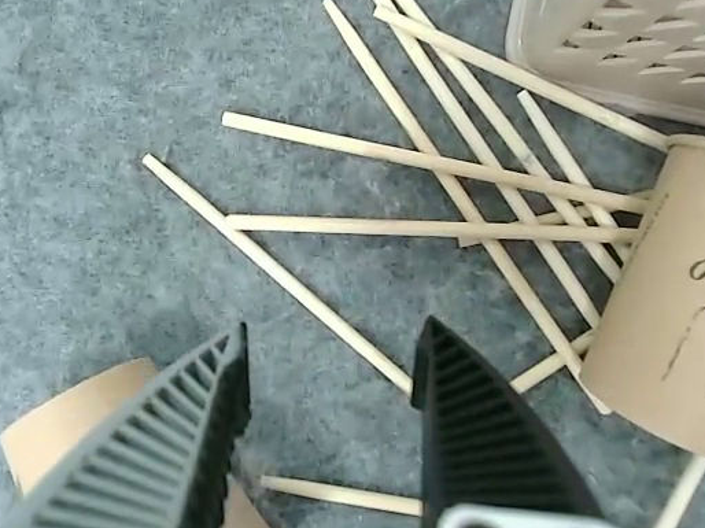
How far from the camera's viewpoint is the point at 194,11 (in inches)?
9.06

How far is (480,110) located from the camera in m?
0.232

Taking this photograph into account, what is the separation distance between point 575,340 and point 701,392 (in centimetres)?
5.8

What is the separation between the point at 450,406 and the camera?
0.349 ft

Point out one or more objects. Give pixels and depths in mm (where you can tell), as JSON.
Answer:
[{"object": "printed cup", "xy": [689, 307], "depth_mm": 177}, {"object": "basket", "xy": [649, 4]}]

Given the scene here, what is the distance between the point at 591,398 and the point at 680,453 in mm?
41

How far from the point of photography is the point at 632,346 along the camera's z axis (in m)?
0.188

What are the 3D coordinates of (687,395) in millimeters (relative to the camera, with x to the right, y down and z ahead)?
(93, 37, 177)

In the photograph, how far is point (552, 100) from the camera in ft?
0.765

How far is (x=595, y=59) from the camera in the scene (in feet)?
0.699

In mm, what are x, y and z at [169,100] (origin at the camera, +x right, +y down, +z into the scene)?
(-68, -61, 229)

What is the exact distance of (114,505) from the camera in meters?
0.083

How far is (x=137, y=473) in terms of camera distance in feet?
0.291

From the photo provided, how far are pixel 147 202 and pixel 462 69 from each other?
127 mm

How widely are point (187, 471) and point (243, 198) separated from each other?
0.493 feet
